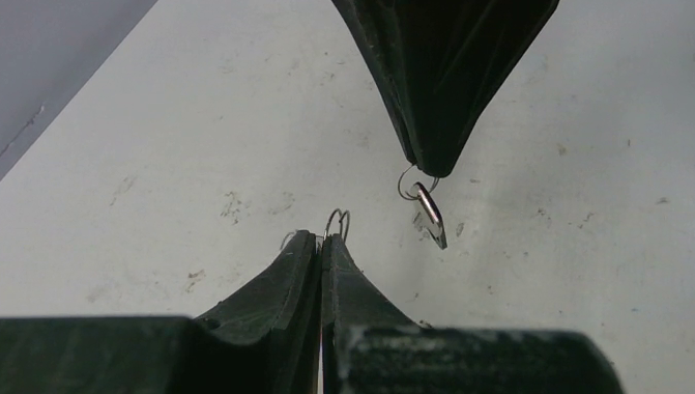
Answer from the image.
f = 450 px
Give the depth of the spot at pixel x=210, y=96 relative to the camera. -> Approx. 49.8 cm.
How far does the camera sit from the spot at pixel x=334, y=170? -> Approx. 38.0 cm.
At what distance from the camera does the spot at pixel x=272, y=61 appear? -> Approx. 50.2 cm.
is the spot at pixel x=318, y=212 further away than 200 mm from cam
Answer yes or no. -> Yes.
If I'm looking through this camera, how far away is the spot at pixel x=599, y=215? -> Approx. 29.0 cm.
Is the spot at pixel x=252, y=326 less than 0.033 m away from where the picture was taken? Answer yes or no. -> No.
